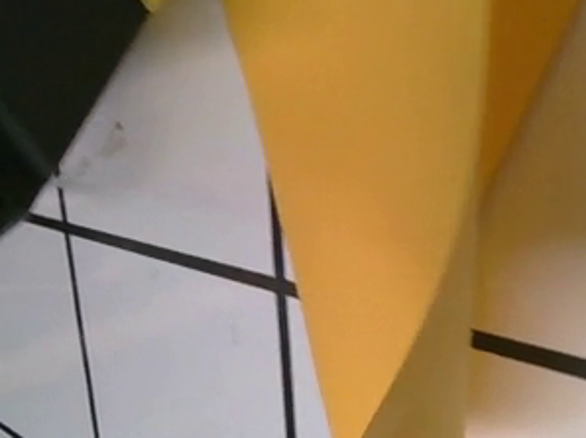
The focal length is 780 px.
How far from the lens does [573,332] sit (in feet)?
0.424

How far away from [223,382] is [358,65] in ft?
0.338

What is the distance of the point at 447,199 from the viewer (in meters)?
0.134

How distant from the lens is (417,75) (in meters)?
0.133

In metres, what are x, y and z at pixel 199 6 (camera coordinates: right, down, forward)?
(-0.021, -0.049, 0.181)

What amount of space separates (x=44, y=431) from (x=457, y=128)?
0.774ft

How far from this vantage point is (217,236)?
196 mm

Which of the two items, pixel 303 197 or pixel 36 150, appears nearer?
pixel 36 150

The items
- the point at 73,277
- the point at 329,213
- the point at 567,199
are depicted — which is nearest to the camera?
the point at 567,199

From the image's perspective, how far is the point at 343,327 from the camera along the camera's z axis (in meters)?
0.158

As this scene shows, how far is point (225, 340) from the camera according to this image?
203mm

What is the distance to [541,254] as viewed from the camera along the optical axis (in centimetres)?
13.1

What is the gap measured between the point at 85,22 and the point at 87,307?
0.137m

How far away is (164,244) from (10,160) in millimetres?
77

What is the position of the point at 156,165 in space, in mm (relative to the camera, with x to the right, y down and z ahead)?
(-36, -14, 208)

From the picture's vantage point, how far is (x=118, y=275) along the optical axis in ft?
0.773

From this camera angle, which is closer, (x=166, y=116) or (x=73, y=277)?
(x=166, y=116)

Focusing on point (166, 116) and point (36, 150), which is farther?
point (166, 116)

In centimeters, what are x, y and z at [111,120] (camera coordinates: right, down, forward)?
(-5.0, -2.7, 21.9)

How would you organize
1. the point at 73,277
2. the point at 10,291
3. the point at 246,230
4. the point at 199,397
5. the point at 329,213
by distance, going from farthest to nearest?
the point at 10,291 → the point at 73,277 → the point at 199,397 → the point at 246,230 → the point at 329,213

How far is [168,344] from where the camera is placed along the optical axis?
224 mm

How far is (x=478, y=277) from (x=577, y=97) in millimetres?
38

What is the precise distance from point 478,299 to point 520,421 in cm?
2.4
